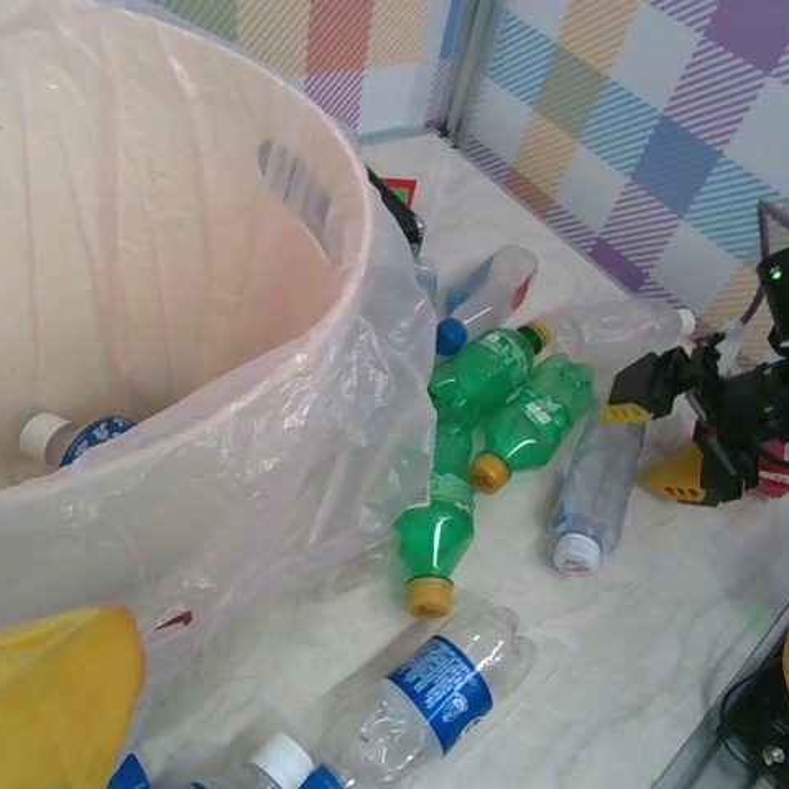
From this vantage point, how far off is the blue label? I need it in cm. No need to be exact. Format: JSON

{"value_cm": 37}

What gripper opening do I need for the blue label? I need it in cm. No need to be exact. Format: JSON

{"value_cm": 4}

